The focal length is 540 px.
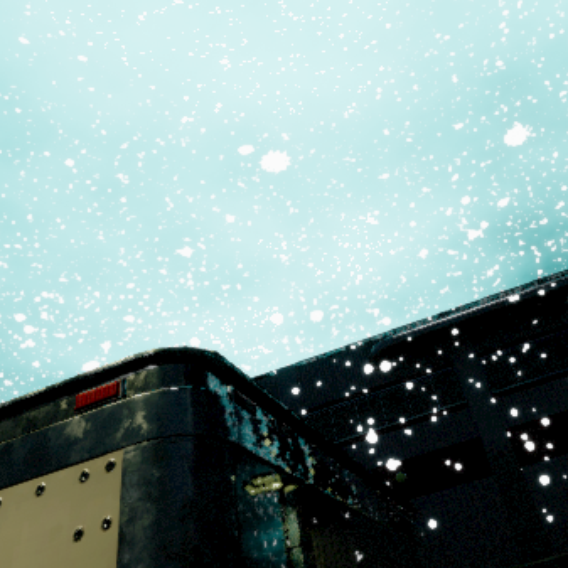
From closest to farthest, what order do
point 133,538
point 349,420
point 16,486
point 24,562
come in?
point 133,538 < point 24,562 < point 16,486 < point 349,420

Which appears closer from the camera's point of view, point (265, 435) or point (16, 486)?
point (16, 486)

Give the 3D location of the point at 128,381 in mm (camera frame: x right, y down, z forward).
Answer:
(-384, 248, 1440)

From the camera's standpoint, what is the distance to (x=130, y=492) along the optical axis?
1.23m

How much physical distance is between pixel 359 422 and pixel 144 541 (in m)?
23.2

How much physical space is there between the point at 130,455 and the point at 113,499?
91 millimetres

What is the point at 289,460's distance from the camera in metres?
1.67

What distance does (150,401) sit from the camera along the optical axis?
132cm

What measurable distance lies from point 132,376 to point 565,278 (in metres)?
23.0

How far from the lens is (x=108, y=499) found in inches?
49.0

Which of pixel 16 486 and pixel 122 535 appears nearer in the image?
pixel 122 535

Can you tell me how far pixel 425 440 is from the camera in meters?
21.7

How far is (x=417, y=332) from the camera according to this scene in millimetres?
22665

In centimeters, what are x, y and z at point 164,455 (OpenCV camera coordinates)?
(-26, 38, 125)

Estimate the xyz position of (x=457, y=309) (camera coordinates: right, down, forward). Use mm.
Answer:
(7889, 1170, 23619)

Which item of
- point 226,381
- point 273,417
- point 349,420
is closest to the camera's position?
point 226,381

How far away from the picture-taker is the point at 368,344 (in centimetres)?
2490

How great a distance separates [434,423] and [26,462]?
2226 centimetres

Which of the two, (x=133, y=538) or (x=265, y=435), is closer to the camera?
(x=133, y=538)

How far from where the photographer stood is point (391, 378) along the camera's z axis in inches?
930

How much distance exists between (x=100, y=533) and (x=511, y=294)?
23026 mm

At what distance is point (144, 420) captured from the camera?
4.26ft

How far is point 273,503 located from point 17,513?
1.99 ft
